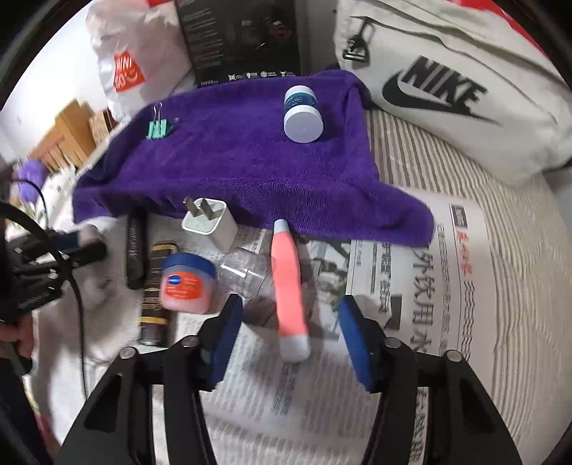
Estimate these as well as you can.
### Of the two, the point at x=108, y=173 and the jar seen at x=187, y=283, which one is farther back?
The point at x=108, y=173, I'd say.

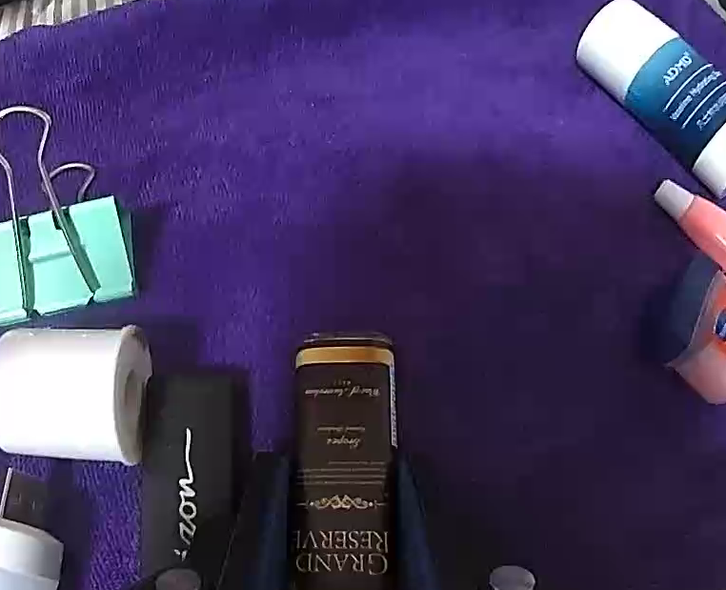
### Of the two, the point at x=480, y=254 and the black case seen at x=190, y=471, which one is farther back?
The point at x=480, y=254, I'd say.

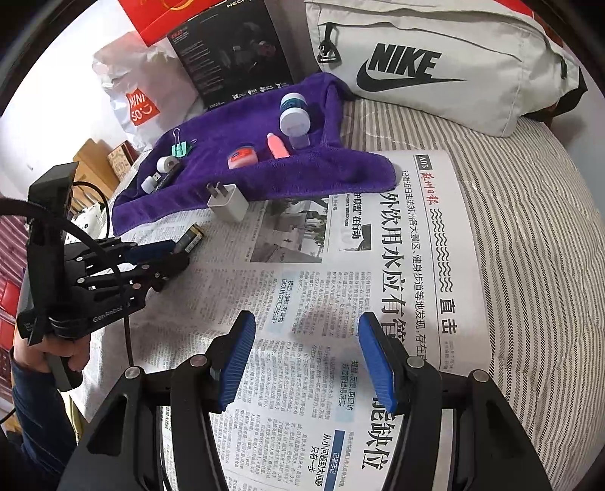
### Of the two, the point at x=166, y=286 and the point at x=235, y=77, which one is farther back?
The point at x=235, y=77, I'd say.

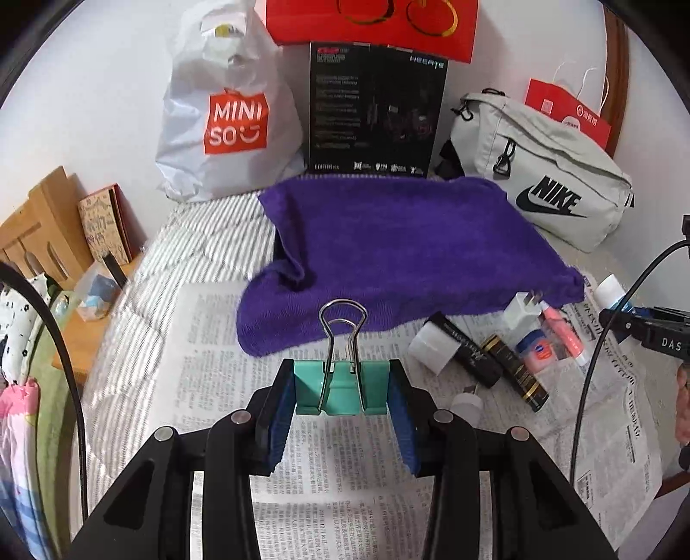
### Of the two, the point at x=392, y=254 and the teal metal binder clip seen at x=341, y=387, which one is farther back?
The point at x=392, y=254, I'd say.

